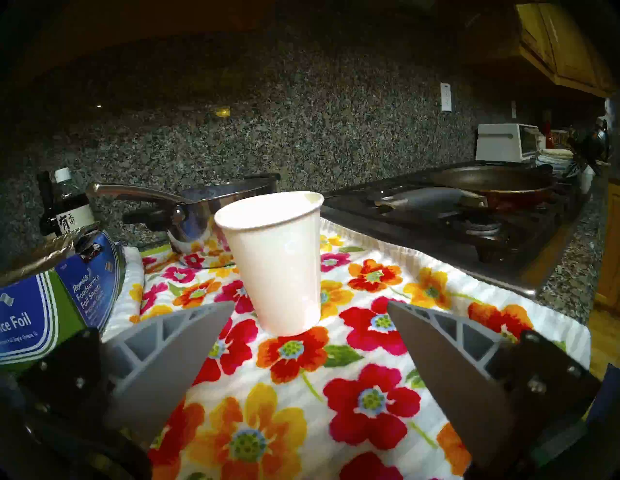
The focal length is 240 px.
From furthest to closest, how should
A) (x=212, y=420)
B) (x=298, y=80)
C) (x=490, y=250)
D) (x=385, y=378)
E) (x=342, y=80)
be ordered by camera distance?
(x=342, y=80)
(x=298, y=80)
(x=490, y=250)
(x=385, y=378)
(x=212, y=420)

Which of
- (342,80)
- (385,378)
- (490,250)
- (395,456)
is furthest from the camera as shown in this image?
(342,80)

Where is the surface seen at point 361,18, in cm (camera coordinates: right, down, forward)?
(15.9, -67.0, 60.3)

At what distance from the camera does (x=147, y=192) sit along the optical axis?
0.252 m

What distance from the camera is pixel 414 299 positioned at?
217 millimetres

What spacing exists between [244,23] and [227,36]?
0.166ft

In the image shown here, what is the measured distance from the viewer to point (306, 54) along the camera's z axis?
0.568m

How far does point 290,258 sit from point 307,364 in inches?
3.06

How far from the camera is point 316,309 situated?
0.200 m

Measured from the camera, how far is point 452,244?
282 mm

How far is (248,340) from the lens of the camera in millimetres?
195

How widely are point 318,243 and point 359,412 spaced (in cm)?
11.3

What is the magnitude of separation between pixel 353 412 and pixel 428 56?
3.588ft

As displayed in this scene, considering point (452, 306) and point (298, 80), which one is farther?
point (298, 80)

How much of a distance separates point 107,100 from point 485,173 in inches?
31.49

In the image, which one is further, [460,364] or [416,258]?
[416,258]

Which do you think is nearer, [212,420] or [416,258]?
[212,420]

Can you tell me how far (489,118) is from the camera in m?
1.044

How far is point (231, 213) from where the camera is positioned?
0.187m

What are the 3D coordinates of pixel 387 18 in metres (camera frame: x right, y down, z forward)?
(0.255, -0.722, 0.641)

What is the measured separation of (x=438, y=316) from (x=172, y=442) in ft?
0.500

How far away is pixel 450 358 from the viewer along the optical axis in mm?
67

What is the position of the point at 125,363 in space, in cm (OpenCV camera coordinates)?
(-5.6, 3.8, 6.1)
